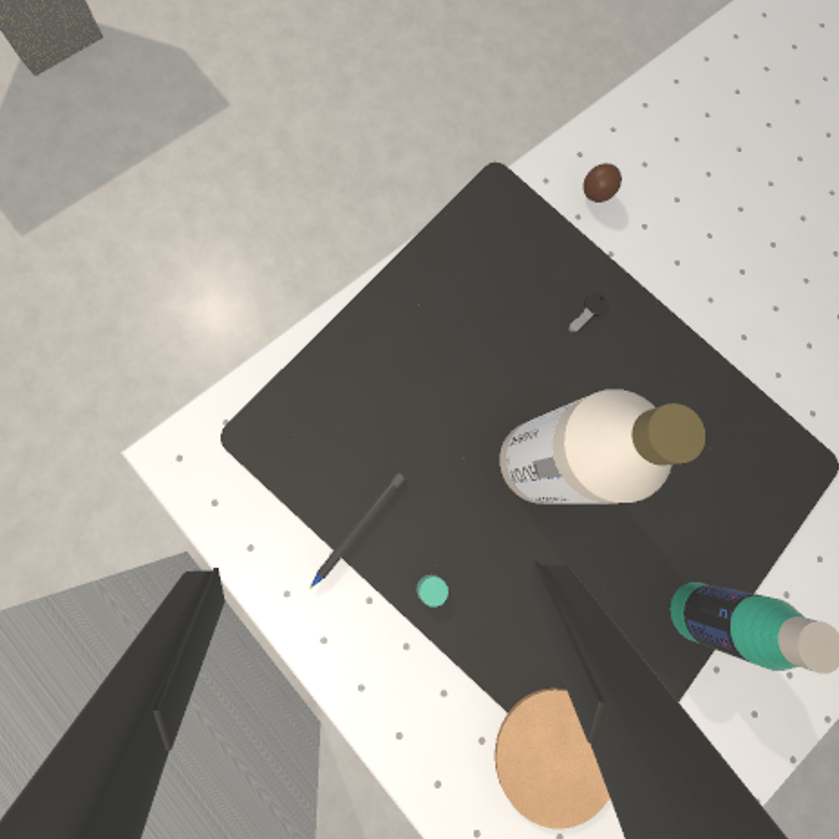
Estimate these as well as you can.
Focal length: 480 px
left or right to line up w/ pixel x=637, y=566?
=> right
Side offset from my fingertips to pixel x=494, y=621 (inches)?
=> 3.7 in right
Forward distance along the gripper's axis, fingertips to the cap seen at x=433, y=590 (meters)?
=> 0.194 m
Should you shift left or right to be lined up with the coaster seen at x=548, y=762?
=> right
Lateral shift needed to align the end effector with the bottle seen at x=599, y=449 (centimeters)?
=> 12.6 cm right
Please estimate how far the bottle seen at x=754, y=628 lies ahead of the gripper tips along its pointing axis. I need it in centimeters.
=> 14.7 cm
